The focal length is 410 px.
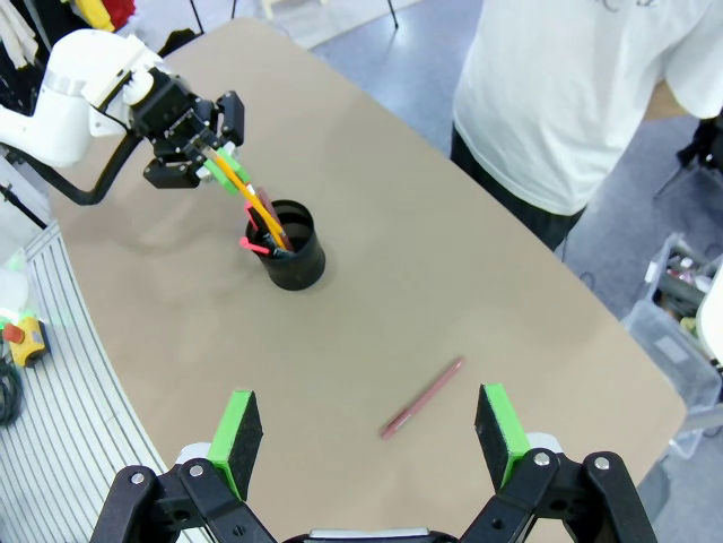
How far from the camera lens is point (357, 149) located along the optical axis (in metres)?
0.63

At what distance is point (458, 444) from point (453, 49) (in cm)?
224.3

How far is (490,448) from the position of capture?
0.11 m

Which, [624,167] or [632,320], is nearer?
[632,320]

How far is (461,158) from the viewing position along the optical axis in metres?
0.84

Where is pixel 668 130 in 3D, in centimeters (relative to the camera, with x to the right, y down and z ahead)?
(175.3, -87.0, 176.1)

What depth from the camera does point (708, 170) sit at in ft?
5.36

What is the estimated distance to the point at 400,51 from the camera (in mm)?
2056

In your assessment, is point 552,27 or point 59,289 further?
point 59,289

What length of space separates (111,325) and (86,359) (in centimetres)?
21.0

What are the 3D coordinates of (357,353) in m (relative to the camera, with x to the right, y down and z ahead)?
(-0.005, 0.089, 0.512)

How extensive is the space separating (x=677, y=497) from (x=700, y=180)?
1.61 metres

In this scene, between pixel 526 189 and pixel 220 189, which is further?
pixel 526 189

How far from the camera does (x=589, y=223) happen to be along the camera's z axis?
1565 millimetres

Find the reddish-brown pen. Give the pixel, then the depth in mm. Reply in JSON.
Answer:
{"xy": [423, 398], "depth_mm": 479}

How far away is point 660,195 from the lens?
61.61 inches

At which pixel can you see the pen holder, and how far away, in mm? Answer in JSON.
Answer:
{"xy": [296, 266], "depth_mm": 490}

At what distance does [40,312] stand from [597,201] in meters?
2.02

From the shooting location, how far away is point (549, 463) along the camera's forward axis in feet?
0.29
